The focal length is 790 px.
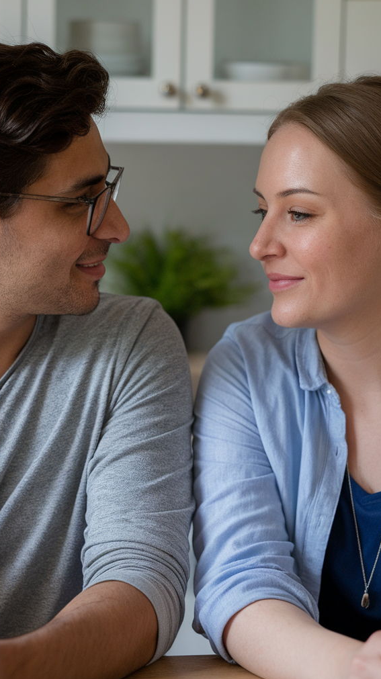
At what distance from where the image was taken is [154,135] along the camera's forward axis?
228 cm

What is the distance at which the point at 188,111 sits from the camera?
7.51ft

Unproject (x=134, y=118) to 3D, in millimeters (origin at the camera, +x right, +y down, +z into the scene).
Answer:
(-162, -641, 2277)

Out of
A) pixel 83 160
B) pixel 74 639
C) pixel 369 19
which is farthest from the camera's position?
pixel 369 19

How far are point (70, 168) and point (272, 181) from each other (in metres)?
0.30

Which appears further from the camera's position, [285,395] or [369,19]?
[369,19]

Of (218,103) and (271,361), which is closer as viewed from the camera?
(271,361)

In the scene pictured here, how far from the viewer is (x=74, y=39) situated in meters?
2.27

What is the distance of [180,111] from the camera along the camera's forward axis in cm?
228

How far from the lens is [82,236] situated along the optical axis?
118cm

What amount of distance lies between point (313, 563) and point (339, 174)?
0.56 m

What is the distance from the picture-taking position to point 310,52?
7.56 feet

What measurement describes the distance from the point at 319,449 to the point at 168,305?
1.32 m

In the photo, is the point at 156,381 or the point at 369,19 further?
the point at 369,19

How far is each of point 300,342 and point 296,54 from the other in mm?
1326

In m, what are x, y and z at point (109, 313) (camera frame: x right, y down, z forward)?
(-0.13, -0.04, 1.27)

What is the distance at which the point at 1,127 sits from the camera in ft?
3.60

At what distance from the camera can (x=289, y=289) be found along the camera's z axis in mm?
1174

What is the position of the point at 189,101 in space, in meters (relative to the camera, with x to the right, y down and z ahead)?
(0.00, -0.69, 2.27)

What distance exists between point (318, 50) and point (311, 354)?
4.39 ft

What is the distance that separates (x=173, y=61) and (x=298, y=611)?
5.59 feet

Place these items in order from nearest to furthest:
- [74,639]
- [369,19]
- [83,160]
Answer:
[74,639] → [83,160] → [369,19]

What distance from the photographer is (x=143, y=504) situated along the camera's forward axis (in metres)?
1.07
